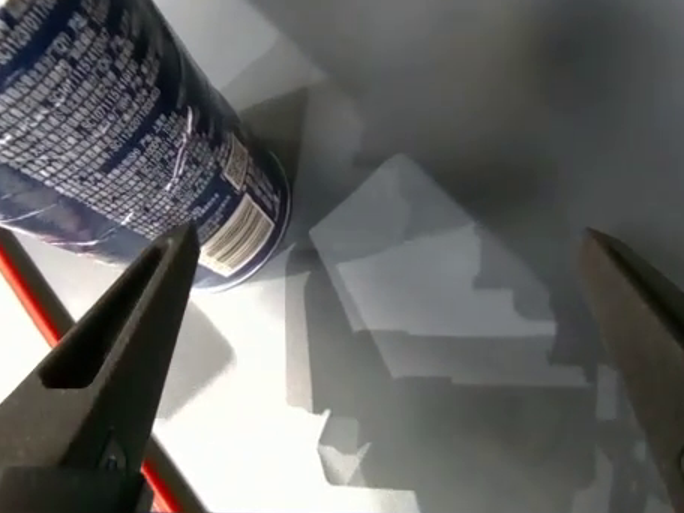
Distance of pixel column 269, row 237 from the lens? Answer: 7.2 in
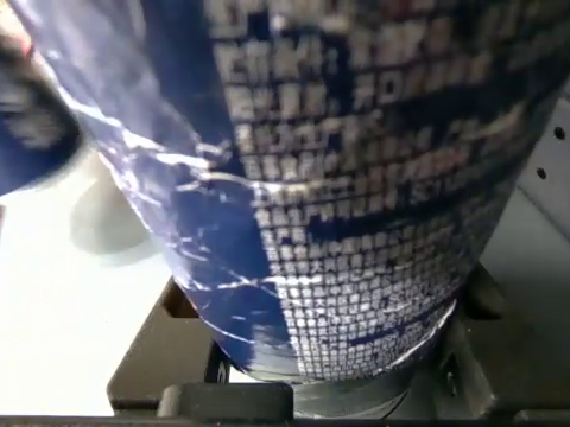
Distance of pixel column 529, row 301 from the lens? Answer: 6.6 in
